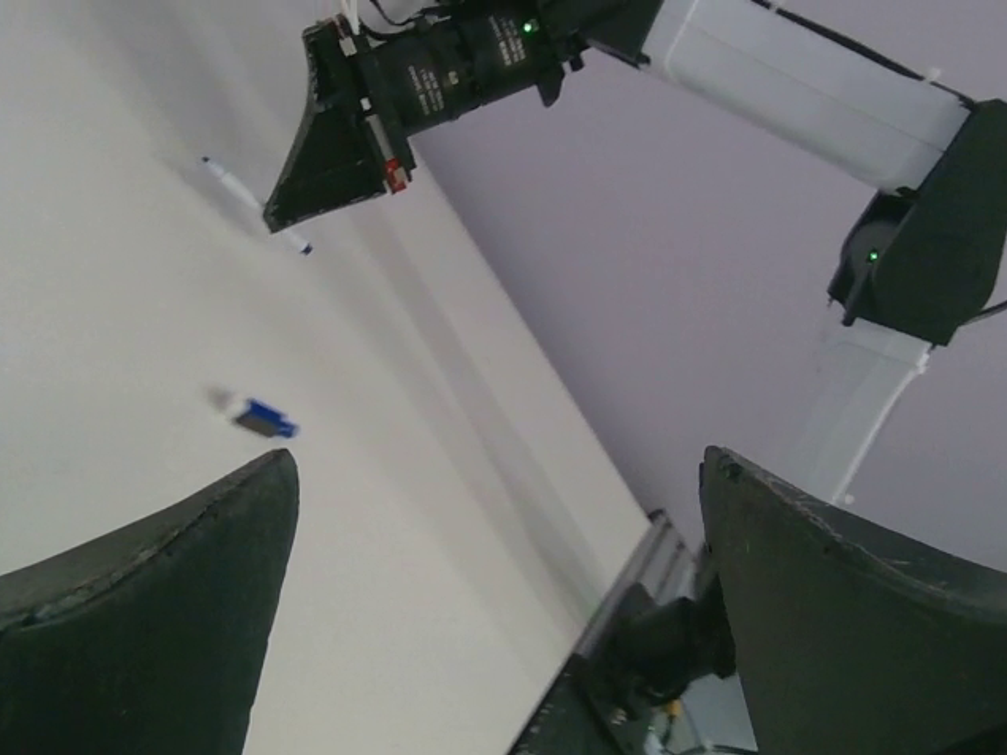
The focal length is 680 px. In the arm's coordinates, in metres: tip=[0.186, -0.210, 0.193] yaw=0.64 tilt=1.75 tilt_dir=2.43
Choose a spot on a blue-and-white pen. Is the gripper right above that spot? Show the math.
Blue-and-white pen: pixel (229, 181)
Going straight down, the gripper lands at: (56, 750)
Offset right in the image ≈ -0.084 m, ignoring height (the point only appears right of the landing spot because of the viewpoint)
Offset up in the image ≈ 0.361 m
Image right, in the arm's axes = (cos(yaw), sin(yaw)) = (cos(0.64), sin(0.64)) = (0.802, 0.597)
Image up, in the arm's axes = (-sin(yaw), cos(yaw)) = (-0.597, 0.802)
Move = offset right · image right + offset up · image up = -0.084 · (0.802, 0.597) + 0.361 · (-0.597, 0.802) = (-0.283, 0.239) m
Goal = tip + move = (0.186, -0.210) + (-0.283, 0.239) = (-0.097, 0.029) m
Distance to move = √((-0.283)² + 0.239²) = 0.370 m
Lined up (within 0.02 m)? 0.370 ≥ 0.02, so no
